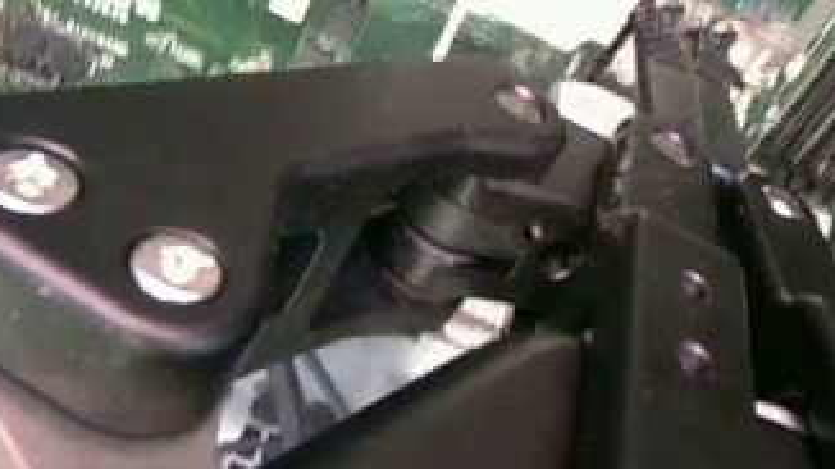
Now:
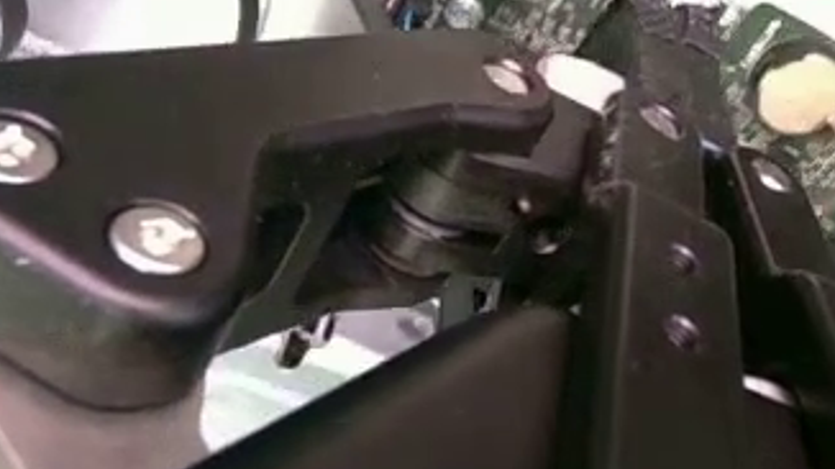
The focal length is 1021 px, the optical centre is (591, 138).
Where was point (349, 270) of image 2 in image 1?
on the gripper
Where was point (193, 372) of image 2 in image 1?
on the gripper
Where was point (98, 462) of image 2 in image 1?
on the gripper
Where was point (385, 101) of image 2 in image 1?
on the gripper
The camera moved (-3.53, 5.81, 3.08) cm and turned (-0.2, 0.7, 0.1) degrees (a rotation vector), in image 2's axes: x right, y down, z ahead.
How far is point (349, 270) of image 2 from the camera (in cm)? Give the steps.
Match in image 1: it moves with the camera, so can't triangulate
Depth ≈ 10.6 cm
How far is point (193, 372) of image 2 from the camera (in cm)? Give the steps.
Match in image 1: it moves with the camera, so can't triangulate
Depth ≈ 7.0 cm
